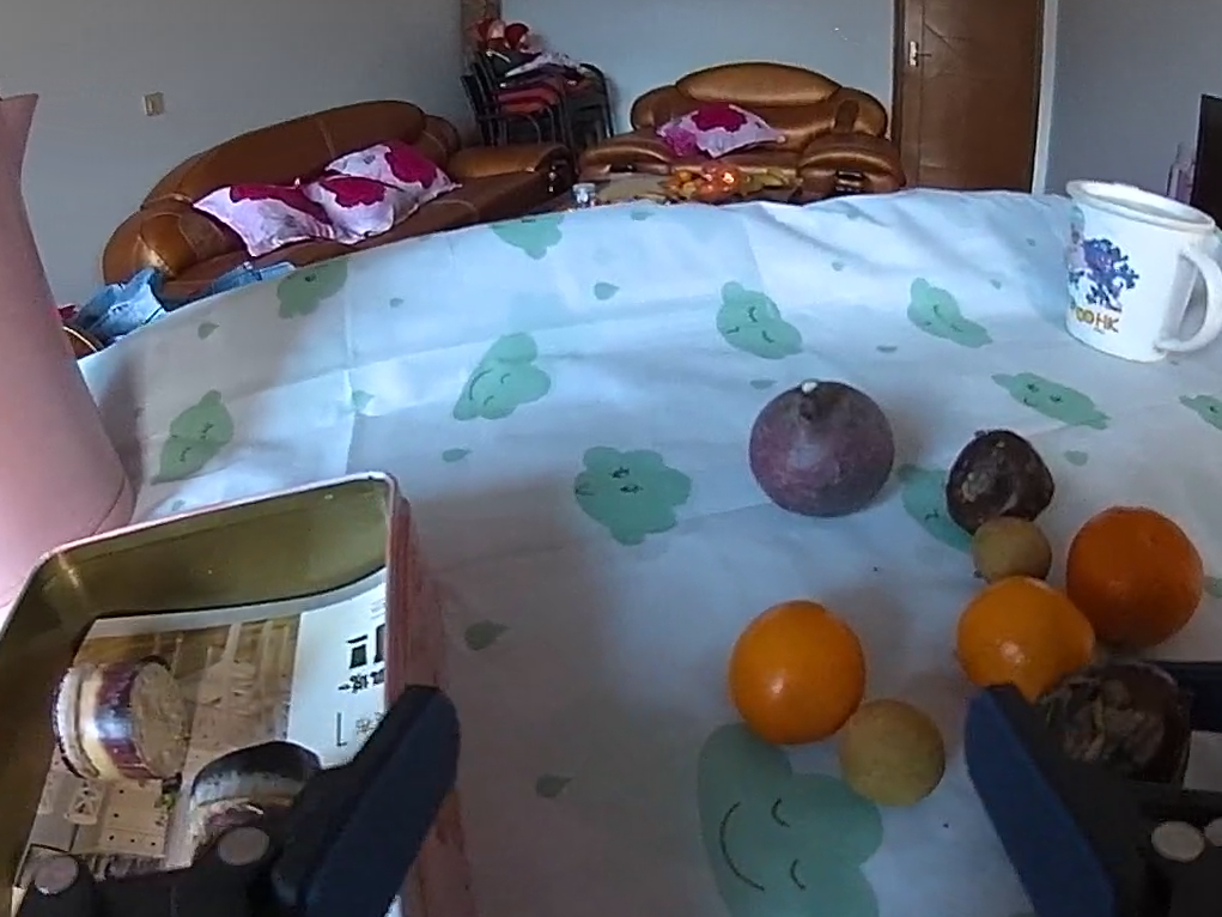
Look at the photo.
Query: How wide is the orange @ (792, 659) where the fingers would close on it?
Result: The orange @ (792, 659): about 3 centimeters.
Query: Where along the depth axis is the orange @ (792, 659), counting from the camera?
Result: 18 centimeters, roughly.
